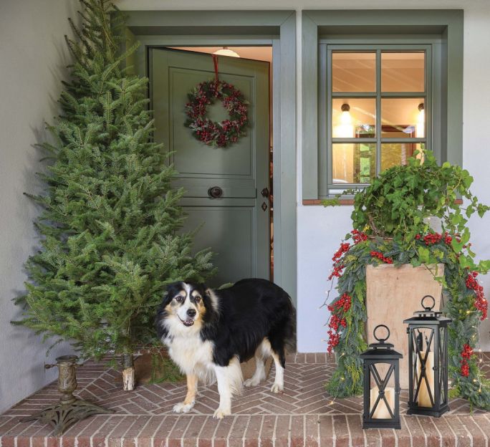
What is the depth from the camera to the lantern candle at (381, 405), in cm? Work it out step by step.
Edge pixels: (376, 386), (376, 418)
Actual size parallel to the image plane ≈ 15.3 cm
Size in pixels = 418 - 386 = 32 px
Focal length ≈ 460 px
Distance from the camera = focal length × actual size / size in pixels = 460 × 15.3 / 32 = 219.9 cm
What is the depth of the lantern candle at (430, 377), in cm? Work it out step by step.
Edge pixels: (425, 351), (425, 407)
Actual size parallel to the image plane ≈ 27.1 cm
Size in pixels = 407 - 351 = 56 px
Distance from the camera = focal length × actual size / size in pixels = 460 × 27.1 / 56 = 222.6 cm
